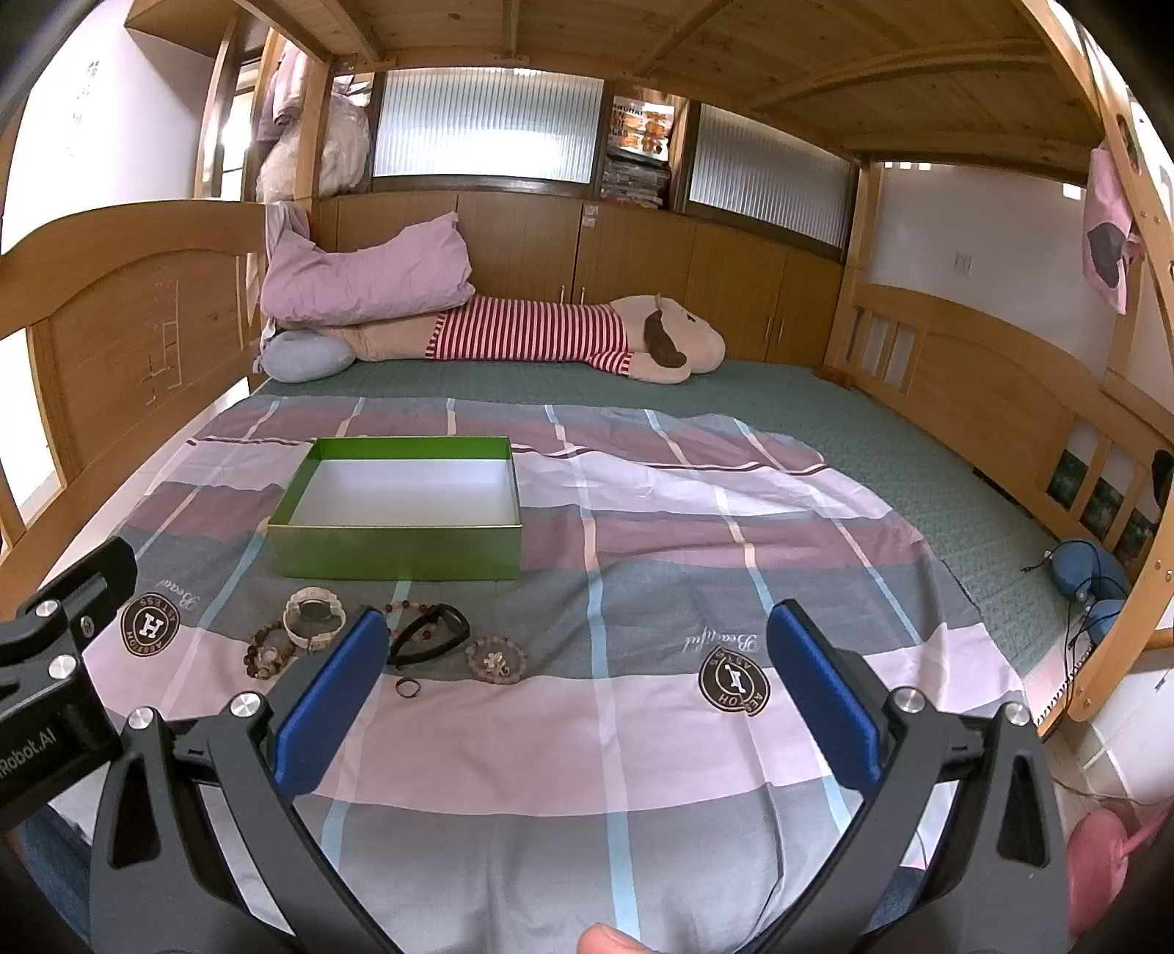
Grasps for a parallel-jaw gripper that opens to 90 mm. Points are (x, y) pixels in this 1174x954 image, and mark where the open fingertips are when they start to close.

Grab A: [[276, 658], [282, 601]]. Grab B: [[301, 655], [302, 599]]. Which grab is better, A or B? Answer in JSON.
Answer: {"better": "B", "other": "slips"}

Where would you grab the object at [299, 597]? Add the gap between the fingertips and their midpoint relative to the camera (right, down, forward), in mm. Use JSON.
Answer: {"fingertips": [[278, 634], [351, 605]], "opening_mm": 83, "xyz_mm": [-256, 137, 366]}

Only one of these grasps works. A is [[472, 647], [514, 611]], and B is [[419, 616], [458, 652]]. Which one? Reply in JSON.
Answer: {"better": "B", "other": "misses"}

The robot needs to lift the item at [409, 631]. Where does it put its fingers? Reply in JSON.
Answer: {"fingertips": [[426, 641], [468, 605]]}

